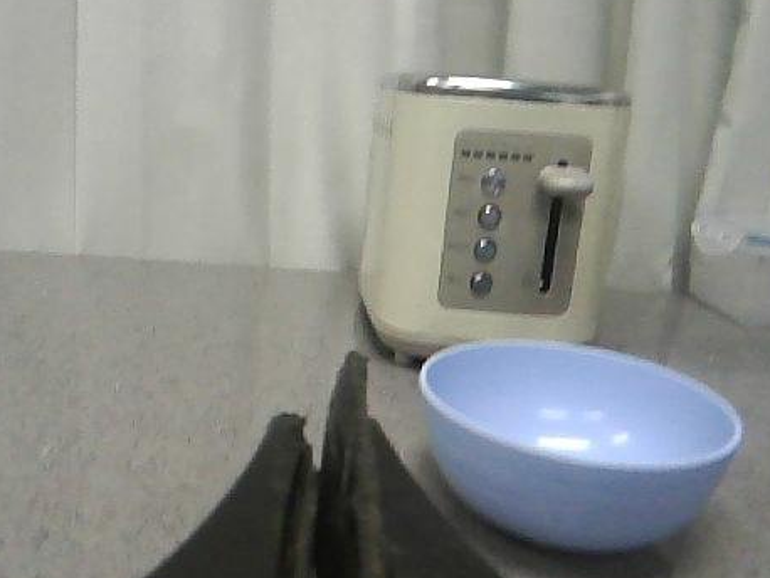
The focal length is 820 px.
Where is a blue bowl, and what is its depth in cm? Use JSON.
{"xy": [582, 441], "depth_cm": 41.0}
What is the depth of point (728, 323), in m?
0.706
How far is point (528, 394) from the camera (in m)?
0.422
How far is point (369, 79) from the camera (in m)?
0.754
